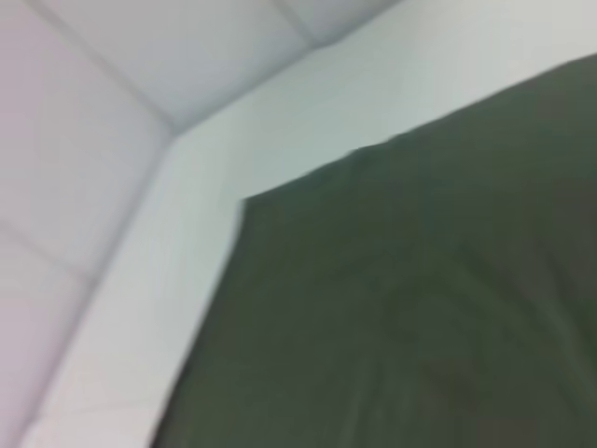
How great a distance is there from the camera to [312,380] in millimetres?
460

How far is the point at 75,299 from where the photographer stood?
892mm

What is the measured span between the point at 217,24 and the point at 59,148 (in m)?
0.325

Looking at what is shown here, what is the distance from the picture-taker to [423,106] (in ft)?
1.970

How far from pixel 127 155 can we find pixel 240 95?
229 millimetres

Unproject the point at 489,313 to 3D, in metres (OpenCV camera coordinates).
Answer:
(0.126, 0.059, 0.386)

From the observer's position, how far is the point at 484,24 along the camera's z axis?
0.620 meters

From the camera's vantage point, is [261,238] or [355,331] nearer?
[355,331]

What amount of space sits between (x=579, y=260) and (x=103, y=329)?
2.198 ft

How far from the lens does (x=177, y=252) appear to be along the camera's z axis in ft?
2.657

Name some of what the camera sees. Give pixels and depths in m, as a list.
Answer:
- shirt (420, 327): 0.418 m

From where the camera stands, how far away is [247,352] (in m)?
0.544

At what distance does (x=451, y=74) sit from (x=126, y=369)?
1.688 ft

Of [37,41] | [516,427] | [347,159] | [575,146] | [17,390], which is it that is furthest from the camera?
[37,41]

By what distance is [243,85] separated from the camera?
997mm

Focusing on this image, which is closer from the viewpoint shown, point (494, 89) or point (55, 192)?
point (494, 89)

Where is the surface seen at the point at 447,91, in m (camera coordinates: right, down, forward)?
(0.148, -0.138, 0.588)

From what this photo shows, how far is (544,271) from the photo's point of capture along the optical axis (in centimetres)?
37.7
